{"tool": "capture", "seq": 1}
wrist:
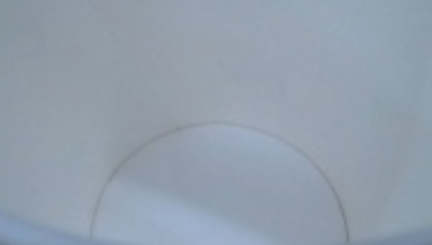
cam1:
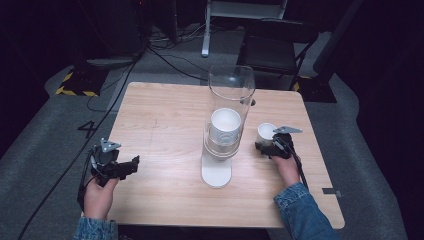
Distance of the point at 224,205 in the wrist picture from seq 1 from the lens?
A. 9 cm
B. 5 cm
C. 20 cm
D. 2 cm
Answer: A
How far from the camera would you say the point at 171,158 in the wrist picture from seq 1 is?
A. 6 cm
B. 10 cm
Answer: B
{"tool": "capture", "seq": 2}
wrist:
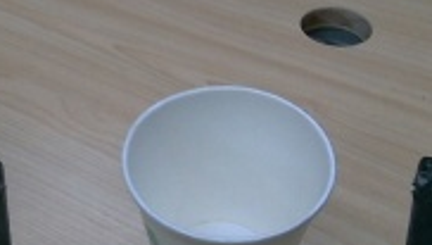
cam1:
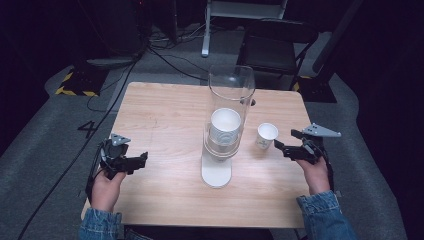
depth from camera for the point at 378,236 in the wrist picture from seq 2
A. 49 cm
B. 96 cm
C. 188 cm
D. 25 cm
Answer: D
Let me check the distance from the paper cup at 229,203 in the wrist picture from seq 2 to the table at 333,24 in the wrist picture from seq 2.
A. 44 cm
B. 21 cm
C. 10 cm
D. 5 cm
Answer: B
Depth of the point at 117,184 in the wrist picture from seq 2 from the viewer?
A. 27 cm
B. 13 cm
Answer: A
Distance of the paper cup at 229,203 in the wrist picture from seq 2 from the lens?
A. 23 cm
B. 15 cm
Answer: A
